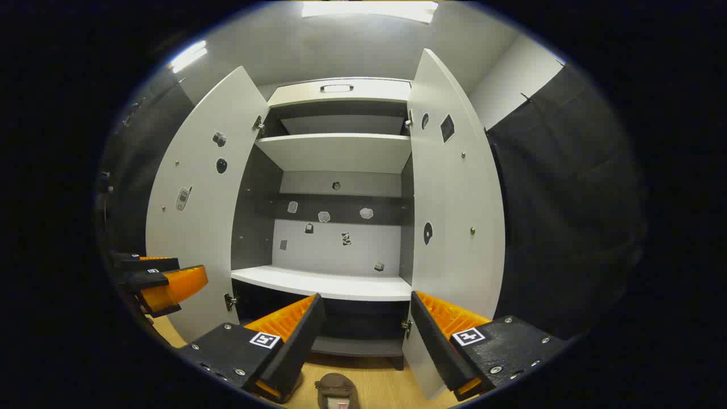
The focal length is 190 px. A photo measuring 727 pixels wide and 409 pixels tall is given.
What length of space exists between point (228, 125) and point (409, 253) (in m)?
0.641

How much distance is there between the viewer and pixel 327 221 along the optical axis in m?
0.701

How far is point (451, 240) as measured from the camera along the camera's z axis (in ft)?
0.712

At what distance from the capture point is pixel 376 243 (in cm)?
69.4

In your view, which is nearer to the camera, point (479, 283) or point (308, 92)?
point (479, 283)

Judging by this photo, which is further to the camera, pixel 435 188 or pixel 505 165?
pixel 505 165

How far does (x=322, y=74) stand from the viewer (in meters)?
1.382

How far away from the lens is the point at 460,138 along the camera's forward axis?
19.0 cm

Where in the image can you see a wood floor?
(392, 381)

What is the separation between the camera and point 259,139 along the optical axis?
1.462 ft

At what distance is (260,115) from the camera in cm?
41.7

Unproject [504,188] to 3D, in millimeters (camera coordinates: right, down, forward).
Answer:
(730, -123, 732)

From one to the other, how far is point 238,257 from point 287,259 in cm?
26.9

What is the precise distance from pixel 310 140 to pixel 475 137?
43.1 centimetres

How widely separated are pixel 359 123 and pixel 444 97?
17.31 inches

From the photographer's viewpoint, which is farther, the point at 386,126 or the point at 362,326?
the point at 386,126

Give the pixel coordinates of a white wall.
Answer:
(511,85)

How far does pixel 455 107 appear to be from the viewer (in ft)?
0.625

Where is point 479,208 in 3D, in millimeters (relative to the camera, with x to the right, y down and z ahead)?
(118, 0, 160)
